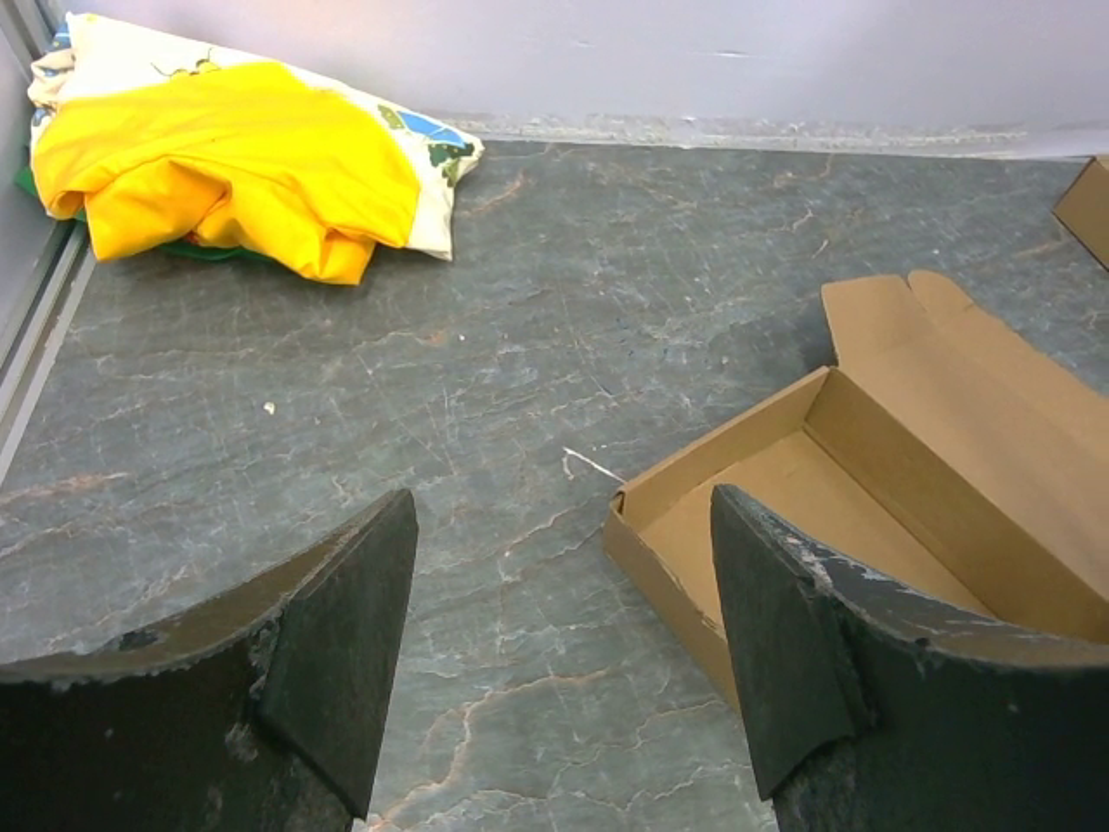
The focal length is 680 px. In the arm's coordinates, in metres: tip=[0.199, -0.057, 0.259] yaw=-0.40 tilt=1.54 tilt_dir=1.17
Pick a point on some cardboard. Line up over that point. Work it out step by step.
Cardboard: pixel (941, 458)
Going straight down, the gripper lands at: (499, 749)
Offset right in the picture: about 0.260 m
Offset up in the picture: about 0.153 m
Picture right, in the arm's axes = (cos(yaw), sin(yaw)) = (cos(-0.40), sin(-0.40)) = (0.921, -0.389)
Picture up, in the arm's axes = (-sin(yaw), cos(yaw)) = (0.389, 0.921)
Move = offset right * picture right + offset up * picture up = 0.260 * (0.921, -0.389) + 0.153 * (0.389, 0.921) = (0.299, 0.040) m
Target = tip + move = (0.199, -0.057) + (0.299, 0.040) = (0.498, -0.017) m
Length of the move = sqrt(0.299^2 + 0.040^2) = 0.302 m
Lined up before moving (within 0.02 m)? 0.302 >= 0.02, so no
